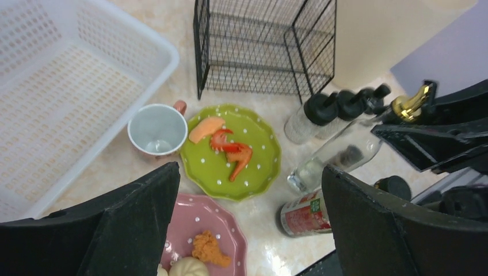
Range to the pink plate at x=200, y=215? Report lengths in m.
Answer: I'd estimate 0.41 m.
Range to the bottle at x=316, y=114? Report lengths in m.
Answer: I'd estimate 0.45 m.
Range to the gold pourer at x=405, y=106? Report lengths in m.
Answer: I'd estimate 0.29 m.
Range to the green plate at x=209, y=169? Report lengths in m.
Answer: I'd estimate 0.45 m.
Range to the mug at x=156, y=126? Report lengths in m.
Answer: I'd estimate 0.41 m.
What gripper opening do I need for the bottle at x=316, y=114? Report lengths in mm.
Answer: That'd be about 53 mm.
